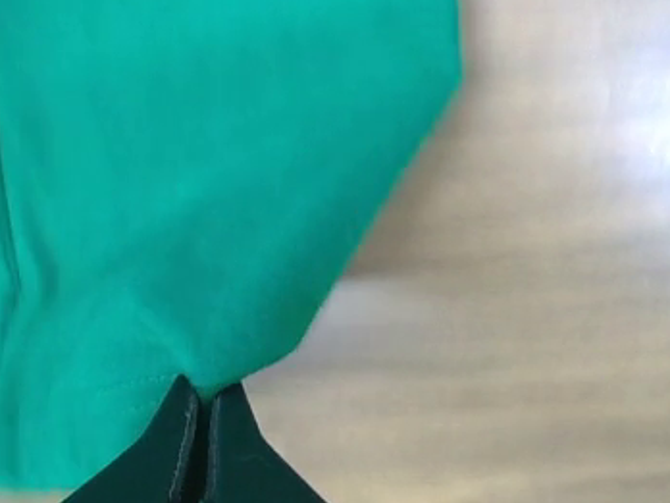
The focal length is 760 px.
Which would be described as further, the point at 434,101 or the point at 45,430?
the point at 45,430

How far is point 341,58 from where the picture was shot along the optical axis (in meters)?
0.17

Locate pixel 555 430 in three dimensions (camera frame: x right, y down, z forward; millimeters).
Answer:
(57, 47, 204)

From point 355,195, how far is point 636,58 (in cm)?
6.6

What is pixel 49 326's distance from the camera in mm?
210

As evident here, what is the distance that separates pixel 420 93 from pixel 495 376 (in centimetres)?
7.6

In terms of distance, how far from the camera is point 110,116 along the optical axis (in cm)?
18.9

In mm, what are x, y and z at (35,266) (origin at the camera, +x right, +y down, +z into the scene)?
(-85, 4, 206)

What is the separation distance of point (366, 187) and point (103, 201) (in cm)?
7.0

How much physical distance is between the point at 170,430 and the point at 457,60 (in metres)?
0.11

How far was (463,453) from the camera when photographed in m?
0.21

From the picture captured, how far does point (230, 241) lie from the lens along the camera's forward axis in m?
0.18

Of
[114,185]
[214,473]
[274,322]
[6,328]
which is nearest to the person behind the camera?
[214,473]

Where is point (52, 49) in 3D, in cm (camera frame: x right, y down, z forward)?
(-7.1, -5.1, 18.6)

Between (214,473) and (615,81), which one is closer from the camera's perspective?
(214,473)

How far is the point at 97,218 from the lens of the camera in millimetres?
198

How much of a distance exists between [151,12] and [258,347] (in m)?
0.08

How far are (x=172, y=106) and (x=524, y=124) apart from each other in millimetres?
83

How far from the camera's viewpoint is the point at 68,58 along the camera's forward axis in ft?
0.61

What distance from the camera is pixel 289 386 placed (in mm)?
214

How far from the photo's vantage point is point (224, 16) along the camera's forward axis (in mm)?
175

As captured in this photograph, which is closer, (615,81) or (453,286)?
(615,81)

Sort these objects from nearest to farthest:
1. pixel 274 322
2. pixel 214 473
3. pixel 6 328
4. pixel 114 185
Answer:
pixel 214 473, pixel 274 322, pixel 114 185, pixel 6 328
